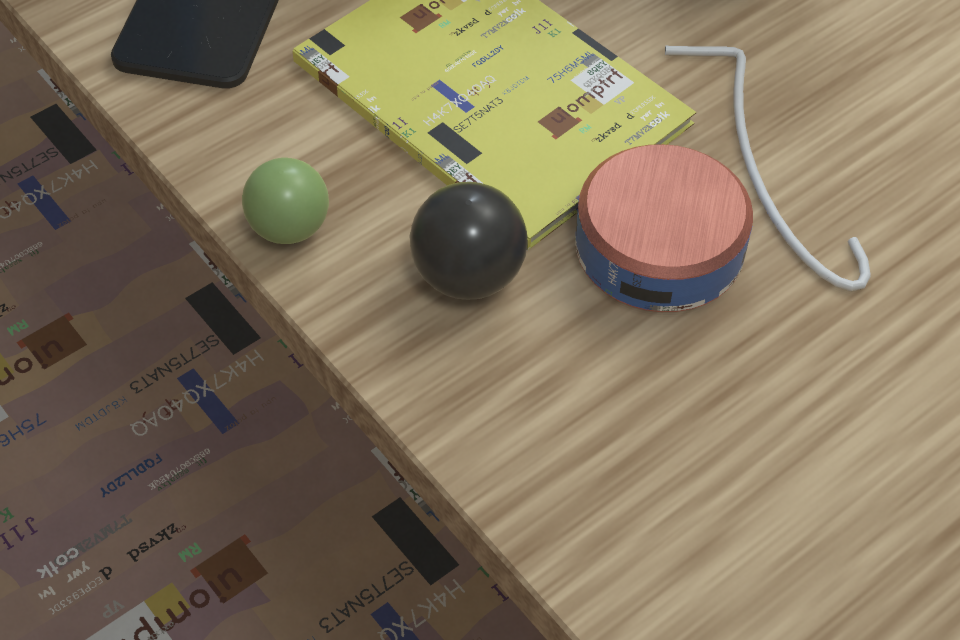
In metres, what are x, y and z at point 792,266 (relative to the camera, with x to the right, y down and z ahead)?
(0.156, -0.027, 0.769)

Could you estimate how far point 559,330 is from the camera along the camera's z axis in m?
0.745

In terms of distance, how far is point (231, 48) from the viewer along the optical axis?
844 mm

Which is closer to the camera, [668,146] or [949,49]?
[668,146]

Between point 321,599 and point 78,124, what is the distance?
68.9 cm

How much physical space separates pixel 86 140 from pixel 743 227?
1.223 m

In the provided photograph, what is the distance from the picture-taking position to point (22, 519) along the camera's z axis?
1.507 meters

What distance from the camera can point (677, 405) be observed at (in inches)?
28.35

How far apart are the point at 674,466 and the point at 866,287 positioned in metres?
0.145

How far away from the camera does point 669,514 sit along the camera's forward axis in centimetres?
68.6

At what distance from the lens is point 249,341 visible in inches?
64.28

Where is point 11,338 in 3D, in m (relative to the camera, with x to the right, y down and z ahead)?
(-0.497, 0.020, 1.633)

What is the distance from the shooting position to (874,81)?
2.769 feet

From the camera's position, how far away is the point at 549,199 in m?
0.781

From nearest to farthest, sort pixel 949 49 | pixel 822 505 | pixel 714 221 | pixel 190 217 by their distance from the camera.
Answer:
pixel 822 505 < pixel 714 221 < pixel 190 217 < pixel 949 49

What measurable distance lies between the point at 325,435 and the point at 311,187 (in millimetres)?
840

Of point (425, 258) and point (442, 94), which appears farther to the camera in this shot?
point (442, 94)
